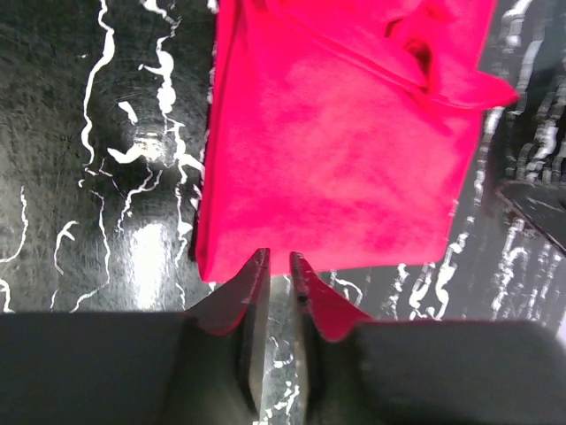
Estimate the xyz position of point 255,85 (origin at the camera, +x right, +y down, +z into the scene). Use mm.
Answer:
(-15, -68, 179)

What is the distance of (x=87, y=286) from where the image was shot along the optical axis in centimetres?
17.9

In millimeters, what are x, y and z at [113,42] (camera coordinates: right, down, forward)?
(-77, -78, 155)

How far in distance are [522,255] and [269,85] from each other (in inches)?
16.82

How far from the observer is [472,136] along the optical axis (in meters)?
0.282

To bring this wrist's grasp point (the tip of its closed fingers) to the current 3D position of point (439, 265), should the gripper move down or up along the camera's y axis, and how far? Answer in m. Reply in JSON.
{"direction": "down", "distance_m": 0.031}

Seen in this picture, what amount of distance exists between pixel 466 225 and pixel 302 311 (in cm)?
32.4

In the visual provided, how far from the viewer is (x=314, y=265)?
0.772 feet

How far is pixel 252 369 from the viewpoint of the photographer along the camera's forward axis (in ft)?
0.266

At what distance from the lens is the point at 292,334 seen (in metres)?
0.266

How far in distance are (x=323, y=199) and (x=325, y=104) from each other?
6.0 centimetres

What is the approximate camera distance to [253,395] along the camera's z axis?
0.085 metres

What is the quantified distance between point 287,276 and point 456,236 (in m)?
0.202

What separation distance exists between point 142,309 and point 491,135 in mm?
337

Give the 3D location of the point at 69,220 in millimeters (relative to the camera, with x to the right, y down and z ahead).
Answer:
(-104, 3, 166)

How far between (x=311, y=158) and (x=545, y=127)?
327mm

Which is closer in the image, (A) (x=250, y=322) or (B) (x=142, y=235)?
(A) (x=250, y=322)

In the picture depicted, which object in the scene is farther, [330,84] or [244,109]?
[330,84]

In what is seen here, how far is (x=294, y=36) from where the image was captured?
0.178m

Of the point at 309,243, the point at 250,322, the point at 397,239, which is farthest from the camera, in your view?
the point at 397,239

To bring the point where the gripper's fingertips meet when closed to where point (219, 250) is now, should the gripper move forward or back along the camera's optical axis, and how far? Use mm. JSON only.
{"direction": "forward", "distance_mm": 42}

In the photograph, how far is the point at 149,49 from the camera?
0.163m

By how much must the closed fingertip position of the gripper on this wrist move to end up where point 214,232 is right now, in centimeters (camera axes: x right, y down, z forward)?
(-3.6, -1.0, 3.9)

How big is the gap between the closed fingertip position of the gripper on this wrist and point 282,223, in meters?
0.065

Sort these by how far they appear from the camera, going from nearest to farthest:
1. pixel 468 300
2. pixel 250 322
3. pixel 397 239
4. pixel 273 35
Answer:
pixel 250 322 → pixel 273 35 → pixel 397 239 → pixel 468 300

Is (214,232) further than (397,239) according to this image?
No

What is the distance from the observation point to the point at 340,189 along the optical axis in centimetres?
23.2
